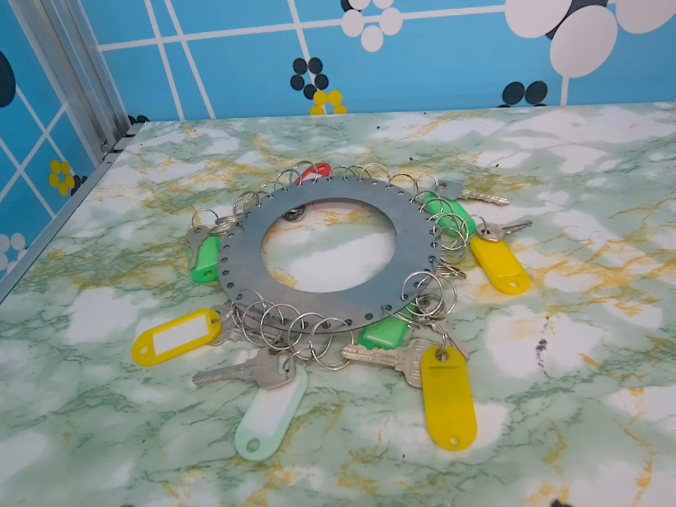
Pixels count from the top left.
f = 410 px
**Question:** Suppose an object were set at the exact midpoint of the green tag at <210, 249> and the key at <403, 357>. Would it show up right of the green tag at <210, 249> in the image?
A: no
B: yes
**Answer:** B

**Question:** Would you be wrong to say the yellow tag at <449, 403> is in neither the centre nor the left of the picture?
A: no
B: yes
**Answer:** A

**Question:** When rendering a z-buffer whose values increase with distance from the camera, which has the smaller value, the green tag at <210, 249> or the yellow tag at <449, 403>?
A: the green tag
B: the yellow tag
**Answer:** B

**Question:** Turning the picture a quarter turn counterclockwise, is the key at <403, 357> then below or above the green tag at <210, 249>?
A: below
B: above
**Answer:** B

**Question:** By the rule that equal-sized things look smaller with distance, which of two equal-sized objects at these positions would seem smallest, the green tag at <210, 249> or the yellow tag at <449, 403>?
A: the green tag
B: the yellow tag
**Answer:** A

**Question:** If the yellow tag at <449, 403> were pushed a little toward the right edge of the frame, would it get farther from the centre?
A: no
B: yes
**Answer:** B

